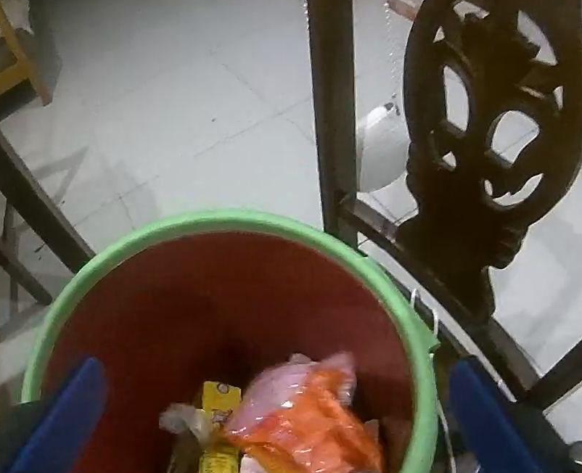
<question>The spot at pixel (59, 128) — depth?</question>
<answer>166.9 centimetres</answer>
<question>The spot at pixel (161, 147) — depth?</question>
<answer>144.8 centimetres</answer>
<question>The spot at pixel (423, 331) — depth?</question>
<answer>23.5 centimetres</answer>
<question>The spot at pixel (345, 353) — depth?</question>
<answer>33.5 centimetres</answer>
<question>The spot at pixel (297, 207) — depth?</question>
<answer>118.8 centimetres</answer>
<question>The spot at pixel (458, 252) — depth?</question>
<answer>38.6 centimetres</answer>
